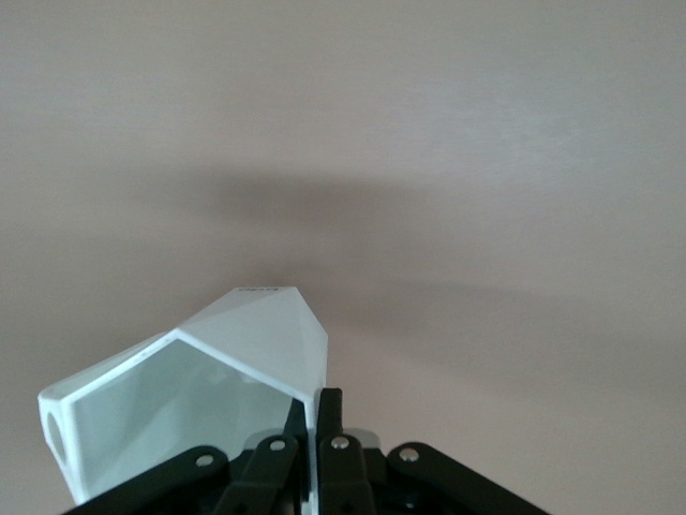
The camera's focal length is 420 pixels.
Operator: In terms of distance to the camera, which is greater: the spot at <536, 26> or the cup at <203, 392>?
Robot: The spot at <536, 26>.
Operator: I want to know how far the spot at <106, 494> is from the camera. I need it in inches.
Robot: Approximately 3.8in.
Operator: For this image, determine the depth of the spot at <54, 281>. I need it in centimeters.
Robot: Approximately 35.2cm.
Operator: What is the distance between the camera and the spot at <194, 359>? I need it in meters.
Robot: Approximately 0.200m.
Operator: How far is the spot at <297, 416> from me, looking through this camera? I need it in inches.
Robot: Approximately 5.4in.
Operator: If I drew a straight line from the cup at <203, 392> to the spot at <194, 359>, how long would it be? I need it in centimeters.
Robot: Approximately 1.6cm.
